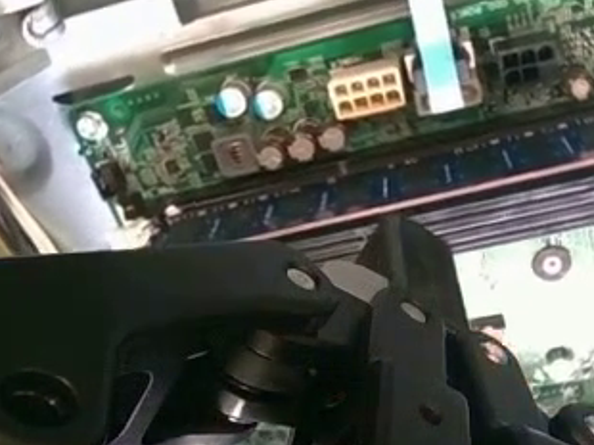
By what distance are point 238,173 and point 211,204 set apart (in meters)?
0.012

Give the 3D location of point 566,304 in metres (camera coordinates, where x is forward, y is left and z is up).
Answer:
(0.229, -0.084, -0.025)

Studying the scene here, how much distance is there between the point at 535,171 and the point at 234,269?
9.6 centimetres

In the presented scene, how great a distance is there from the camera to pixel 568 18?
0.630ft

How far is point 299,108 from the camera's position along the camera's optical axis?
211mm

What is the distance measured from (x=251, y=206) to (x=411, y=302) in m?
0.091

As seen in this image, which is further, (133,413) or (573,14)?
(573,14)

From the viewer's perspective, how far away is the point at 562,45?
0.639 ft

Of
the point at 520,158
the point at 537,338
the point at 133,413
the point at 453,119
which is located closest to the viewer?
the point at 133,413

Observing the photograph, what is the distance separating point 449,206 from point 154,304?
5.34 inches

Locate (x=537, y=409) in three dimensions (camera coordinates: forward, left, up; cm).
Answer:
(11.1, -3.7, -2.8)

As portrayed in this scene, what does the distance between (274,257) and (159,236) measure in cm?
10.6

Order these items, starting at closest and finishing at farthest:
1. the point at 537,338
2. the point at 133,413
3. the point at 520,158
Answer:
the point at 133,413
the point at 520,158
the point at 537,338

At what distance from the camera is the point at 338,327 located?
11.4 cm

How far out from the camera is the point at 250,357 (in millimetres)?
107

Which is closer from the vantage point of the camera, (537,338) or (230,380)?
(230,380)

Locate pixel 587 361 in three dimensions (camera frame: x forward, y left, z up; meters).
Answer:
(0.237, -0.095, -0.045)

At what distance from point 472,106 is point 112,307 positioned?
0.462 ft

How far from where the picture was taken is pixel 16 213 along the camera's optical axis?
24.7cm

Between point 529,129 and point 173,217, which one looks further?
point 173,217

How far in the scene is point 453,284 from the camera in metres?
0.140

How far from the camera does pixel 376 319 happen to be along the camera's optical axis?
111 millimetres

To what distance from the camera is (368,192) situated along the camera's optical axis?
192 mm
